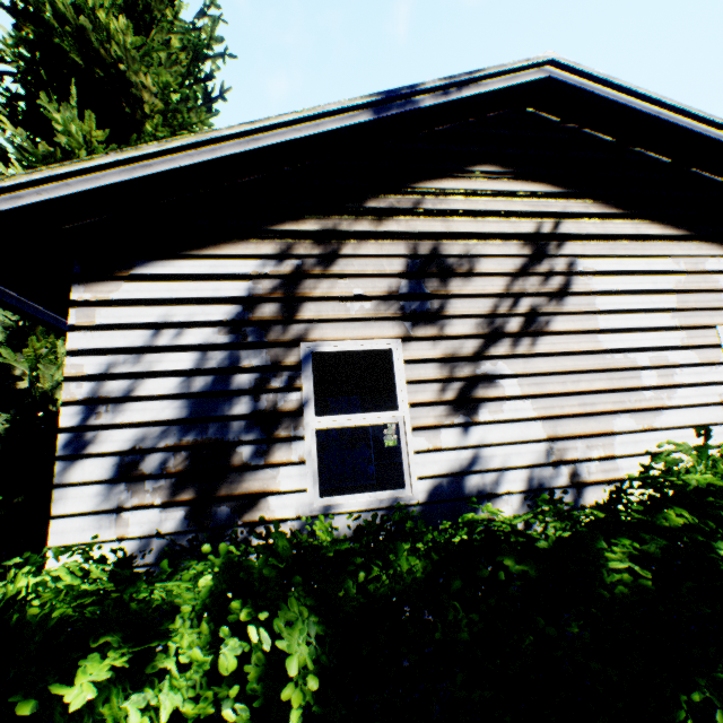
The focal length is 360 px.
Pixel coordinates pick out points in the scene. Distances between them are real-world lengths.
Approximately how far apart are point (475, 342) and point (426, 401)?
860 millimetres

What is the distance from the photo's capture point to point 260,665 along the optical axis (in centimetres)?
148

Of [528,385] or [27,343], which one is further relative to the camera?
[27,343]

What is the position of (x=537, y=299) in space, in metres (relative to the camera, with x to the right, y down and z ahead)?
(2.01, -0.70, 4.13)

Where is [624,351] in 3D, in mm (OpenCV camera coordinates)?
(3017, -110, 4152)

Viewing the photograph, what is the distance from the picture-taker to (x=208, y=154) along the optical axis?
10.9 ft

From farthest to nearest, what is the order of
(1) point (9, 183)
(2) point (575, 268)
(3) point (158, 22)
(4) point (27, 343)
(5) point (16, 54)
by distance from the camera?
(3) point (158, 22) → (5) point (16, 54) → (4) point (27, 343) → (2) point (575, 268) → (1) point (9, 183)

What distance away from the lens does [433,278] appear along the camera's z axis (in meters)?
3.99

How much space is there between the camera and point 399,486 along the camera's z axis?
11742 millimetres

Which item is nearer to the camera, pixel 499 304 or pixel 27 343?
pixel 499 304

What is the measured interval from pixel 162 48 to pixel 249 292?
37.2 feet

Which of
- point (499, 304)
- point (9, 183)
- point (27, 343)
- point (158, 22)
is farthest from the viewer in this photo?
point (158, 22)

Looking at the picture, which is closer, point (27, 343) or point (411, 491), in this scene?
point (411, 491)

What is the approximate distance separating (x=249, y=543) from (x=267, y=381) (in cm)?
147

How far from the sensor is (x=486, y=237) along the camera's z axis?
166 inches

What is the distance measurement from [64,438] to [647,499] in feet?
16.5

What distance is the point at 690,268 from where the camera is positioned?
4578mm

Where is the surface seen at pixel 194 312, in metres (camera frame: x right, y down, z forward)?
(-1.62, -0.48, 3.52)

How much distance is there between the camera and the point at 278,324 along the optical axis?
3.61m

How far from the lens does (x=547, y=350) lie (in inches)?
158

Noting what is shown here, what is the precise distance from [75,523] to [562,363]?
4.87m

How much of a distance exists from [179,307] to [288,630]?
299cm

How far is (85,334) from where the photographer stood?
332 centimetres
